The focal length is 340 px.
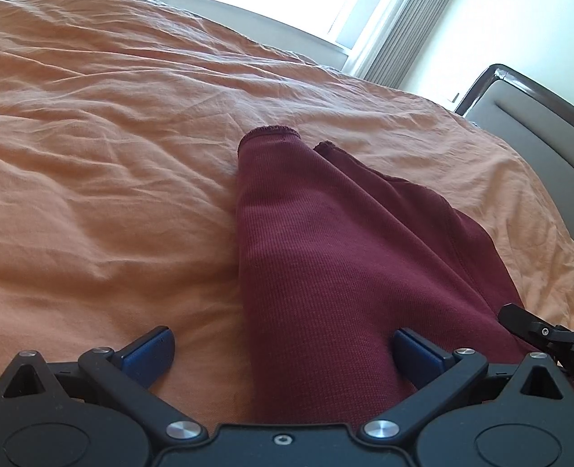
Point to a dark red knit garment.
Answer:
(325, 247)

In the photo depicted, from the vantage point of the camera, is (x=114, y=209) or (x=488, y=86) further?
(x=488, y=86)

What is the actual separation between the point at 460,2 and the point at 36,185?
9.669 ft

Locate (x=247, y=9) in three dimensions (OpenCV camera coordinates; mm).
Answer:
(-293, -1715, 2168)

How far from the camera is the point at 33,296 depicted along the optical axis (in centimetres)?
11.4

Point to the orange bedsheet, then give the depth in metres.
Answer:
(76, 143), 0.198 metres

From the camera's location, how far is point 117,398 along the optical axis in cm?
6.7

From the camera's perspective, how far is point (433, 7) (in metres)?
2.11

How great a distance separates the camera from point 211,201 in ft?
0.68

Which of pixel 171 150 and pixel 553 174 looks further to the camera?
pixel 553 174

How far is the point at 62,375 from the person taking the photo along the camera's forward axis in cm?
7.5

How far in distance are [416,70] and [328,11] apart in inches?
43.52

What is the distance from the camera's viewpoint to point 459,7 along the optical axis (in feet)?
6.41

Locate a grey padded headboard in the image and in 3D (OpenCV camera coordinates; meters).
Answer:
(559,157), at (1.168, -0.345, 1.074)

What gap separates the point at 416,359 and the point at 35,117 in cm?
30.1

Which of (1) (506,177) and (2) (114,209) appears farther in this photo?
(1) (506,177)

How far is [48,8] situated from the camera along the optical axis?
331 mm

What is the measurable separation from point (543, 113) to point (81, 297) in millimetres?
1787

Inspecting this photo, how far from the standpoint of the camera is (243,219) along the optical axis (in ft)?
0.61

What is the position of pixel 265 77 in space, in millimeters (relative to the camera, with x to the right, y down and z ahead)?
(-33, -237, 477)
